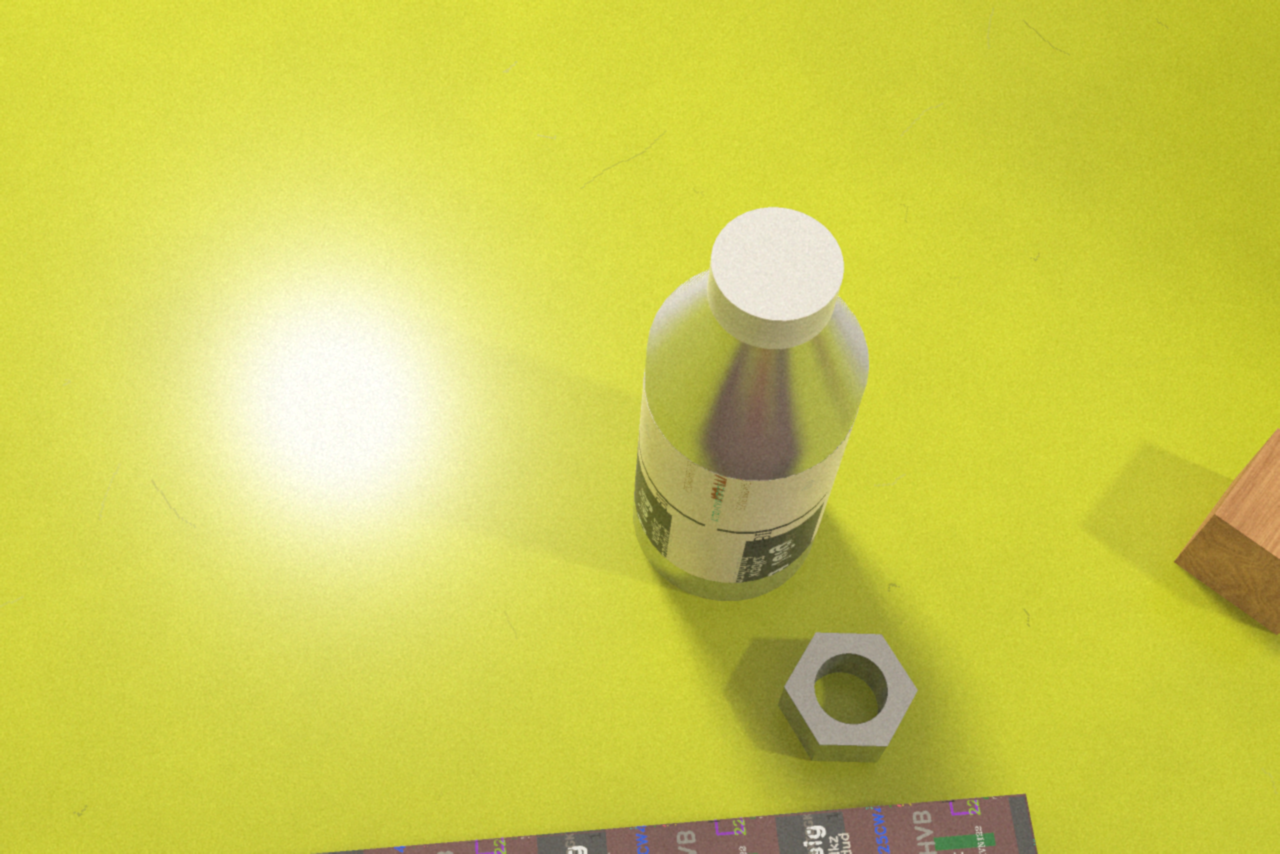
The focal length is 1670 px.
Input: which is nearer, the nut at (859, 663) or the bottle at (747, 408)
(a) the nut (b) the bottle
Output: (b) the bottle
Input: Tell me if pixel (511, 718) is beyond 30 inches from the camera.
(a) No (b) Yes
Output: (a) No
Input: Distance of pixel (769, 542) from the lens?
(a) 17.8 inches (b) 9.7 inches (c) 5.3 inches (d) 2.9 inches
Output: (a) 17.8 inches
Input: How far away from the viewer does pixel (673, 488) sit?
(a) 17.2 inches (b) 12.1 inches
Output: (a) 17.2 inches
